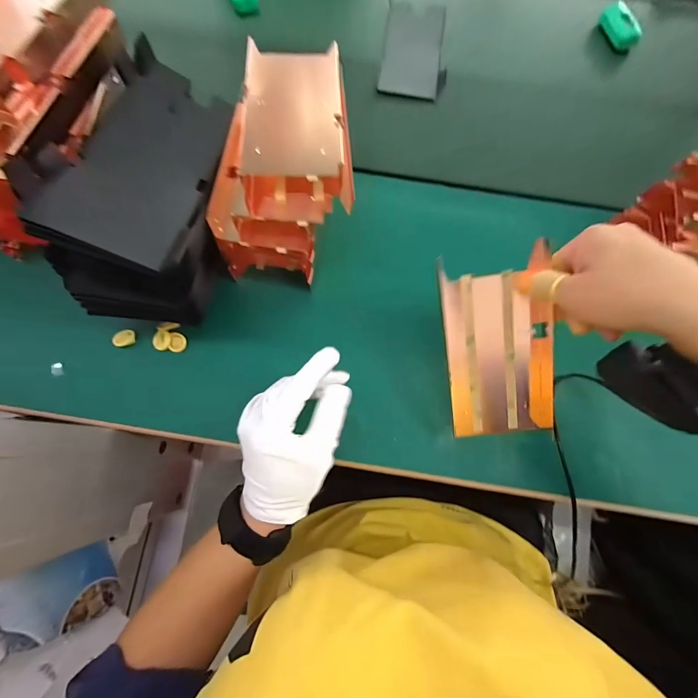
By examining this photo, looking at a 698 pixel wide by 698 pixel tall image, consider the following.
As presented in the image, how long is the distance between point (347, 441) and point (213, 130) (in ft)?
1.108

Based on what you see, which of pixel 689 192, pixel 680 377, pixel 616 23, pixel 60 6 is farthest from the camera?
pixel 616 23

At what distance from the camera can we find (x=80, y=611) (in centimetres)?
29.4

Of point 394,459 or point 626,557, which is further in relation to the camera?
point 626,557

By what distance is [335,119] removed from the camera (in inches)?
11.35

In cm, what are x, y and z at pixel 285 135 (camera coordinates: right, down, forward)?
(-5.3, -17.7, 28.0)

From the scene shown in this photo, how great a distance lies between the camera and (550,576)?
41.4 centimetres

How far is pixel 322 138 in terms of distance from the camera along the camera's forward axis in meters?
0.282

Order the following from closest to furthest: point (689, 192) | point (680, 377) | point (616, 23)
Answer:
point (680, 377) < point (689, 192) < point (616, 23)

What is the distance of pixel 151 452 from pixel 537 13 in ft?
2.684

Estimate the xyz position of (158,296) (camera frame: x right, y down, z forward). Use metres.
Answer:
(-0.165, -0.046, 0.292)

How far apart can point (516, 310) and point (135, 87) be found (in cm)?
37.2

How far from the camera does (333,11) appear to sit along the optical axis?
489mm

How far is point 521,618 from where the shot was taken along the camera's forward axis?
0.598 ft

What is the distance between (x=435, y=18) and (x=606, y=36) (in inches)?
10.16

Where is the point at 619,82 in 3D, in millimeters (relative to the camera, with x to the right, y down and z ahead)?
(385, -379, 479)

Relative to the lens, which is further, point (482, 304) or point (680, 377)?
point (482, 304)

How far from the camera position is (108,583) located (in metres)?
0.331

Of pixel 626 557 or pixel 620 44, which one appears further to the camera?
pixel 626 557

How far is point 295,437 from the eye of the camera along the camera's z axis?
0.777 feet

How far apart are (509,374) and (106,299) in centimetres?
35.8

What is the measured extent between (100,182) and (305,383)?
228mm

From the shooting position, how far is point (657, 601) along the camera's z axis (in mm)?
623
